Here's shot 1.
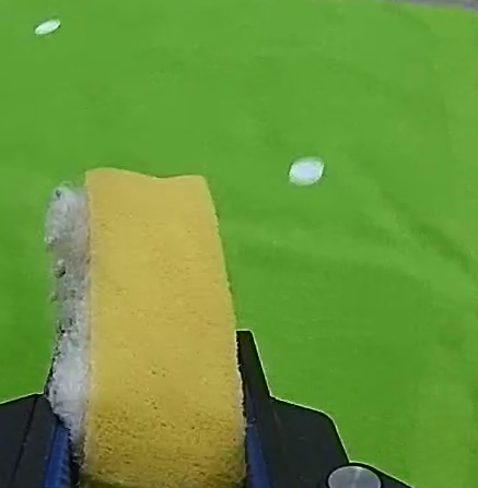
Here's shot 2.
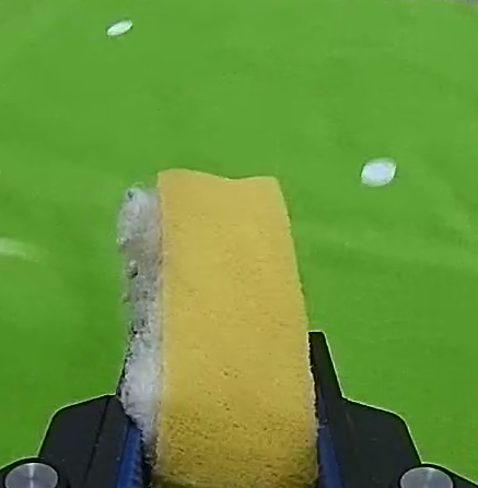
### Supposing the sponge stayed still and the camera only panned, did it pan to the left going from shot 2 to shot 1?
no

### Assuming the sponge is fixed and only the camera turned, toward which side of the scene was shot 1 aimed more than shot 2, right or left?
right

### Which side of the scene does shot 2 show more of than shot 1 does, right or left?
left

